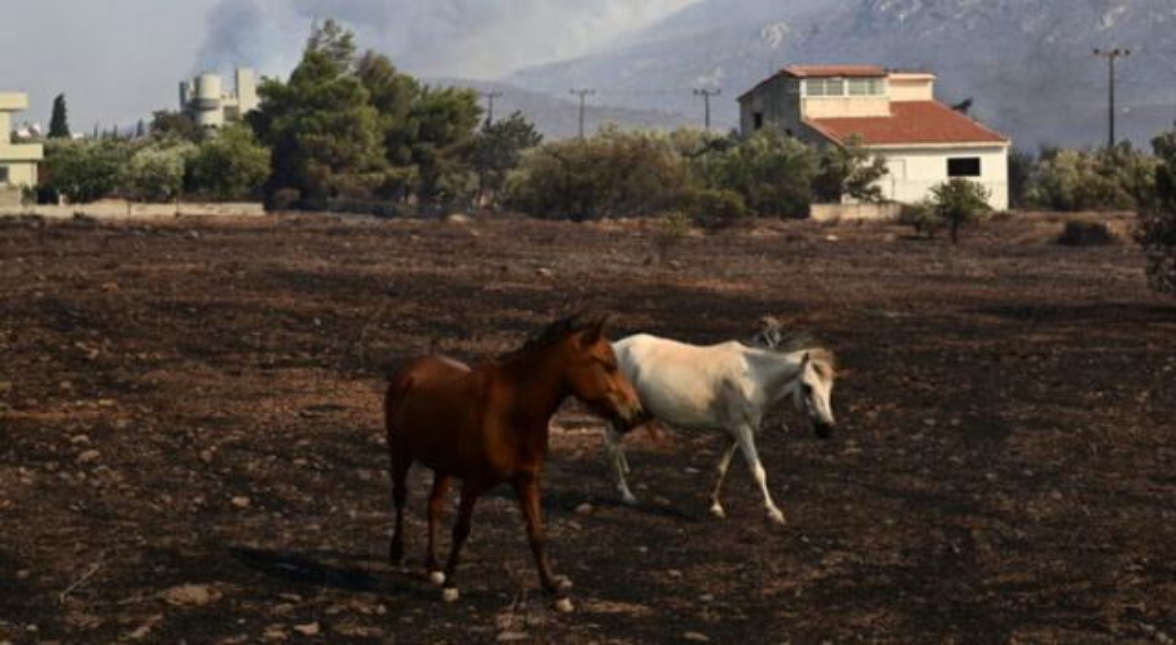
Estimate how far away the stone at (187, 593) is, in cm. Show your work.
Opposite edges: (160, 596), (221, 593)
Physical size ≈ 39.6 cm
Apparent size = √((221 - 160)² + (596 - 593)²) = 61 px
Focal length ≈ 1650 px
Distance from the camera = focal length × physical size / apparent size = 1650 × 39.6 / 61 = 1071.1 cm
